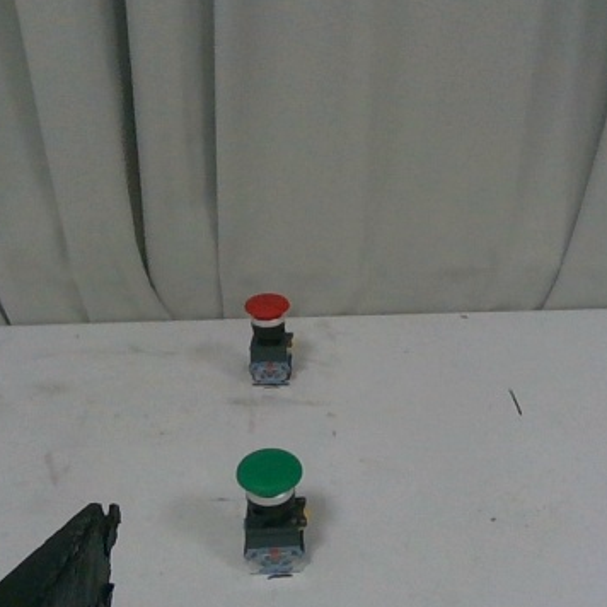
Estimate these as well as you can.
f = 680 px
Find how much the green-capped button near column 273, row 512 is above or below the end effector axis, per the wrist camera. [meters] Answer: Down by 0.210m.
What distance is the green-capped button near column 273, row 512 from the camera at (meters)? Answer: About 0.398m.
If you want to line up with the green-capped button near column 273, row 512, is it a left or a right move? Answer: Left.
